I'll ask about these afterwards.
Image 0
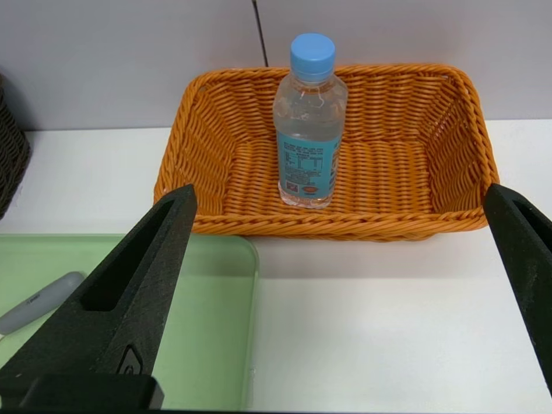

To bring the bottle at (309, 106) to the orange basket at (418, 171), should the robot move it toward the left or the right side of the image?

right

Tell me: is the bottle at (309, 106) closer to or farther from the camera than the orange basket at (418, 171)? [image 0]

closer

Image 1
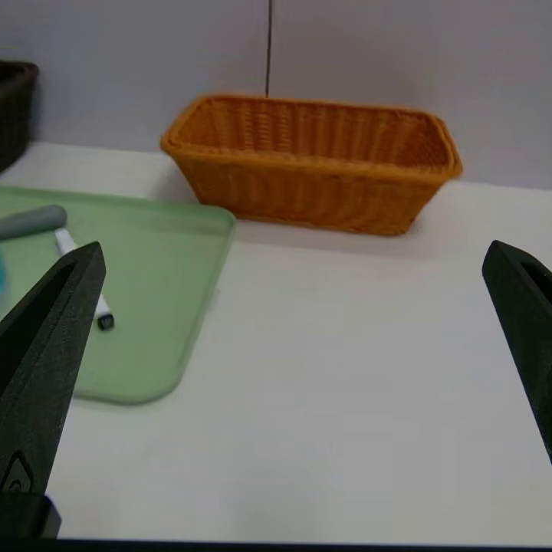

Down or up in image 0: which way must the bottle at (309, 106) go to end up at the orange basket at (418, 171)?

down

